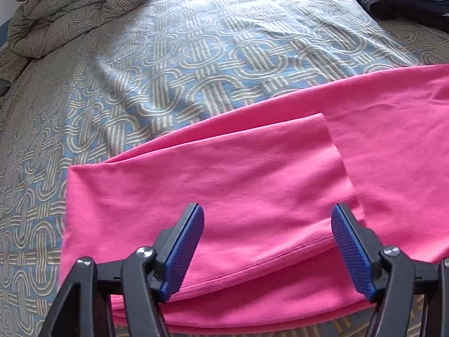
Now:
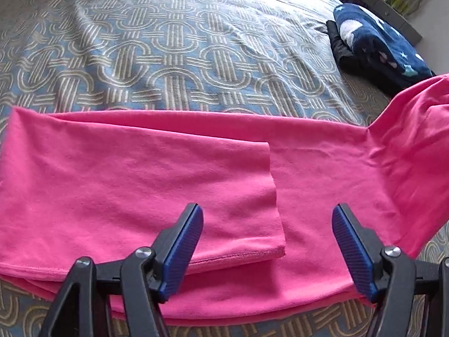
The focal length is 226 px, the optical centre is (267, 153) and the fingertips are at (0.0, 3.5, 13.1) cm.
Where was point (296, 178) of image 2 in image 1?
[366, 140]
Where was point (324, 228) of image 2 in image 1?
[411, 188]
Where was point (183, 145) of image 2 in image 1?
[233, 144]
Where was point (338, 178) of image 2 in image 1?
[411, 126]
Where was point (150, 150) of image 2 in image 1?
[202, 160]
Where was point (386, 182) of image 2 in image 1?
out of view
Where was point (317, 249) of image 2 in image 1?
[406, 213]
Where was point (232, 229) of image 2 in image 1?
[303, 216]
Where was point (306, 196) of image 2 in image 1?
[382, 157]
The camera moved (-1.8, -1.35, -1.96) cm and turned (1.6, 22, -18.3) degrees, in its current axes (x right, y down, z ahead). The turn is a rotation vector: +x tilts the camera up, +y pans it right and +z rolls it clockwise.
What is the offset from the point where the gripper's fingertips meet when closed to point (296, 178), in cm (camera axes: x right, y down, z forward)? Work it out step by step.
Match in image 1: (366, 140)
Lens distortion: too large to triangulate
Depth ≈ 21.0 cm
Right of the camera = (x − centre x) × depth / focal length = (296 − 267) × 21.0 / 226 = 2.7 cm
Down from the camera = (y − centre y) × depth / focal length = (178 − 153) × 21.0 / 226 = 2.3 cm
Offset = (right, down, depth) − fingertips = (2.7, 2.3, 21.0) − (0.0, 3.5, 13.1) = (2.7, -1.2, 7.9) cm
Between the fingers? no
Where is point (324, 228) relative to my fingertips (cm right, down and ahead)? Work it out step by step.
Match in image 1: (411, 188)
Lens distortion: too large to triangulate
Depth ≈ 19.0 cm
Right of the camera ≈ 5.1 cm
Down from the camera ≈ 6.7 cm
Offset = (right, down, depth) − fingertips = (5.1, 6.7, 19.0) − (0.0, 3.5, 13.1) = (5.1, 3.2, 5.9) cm
Between the fingers? no
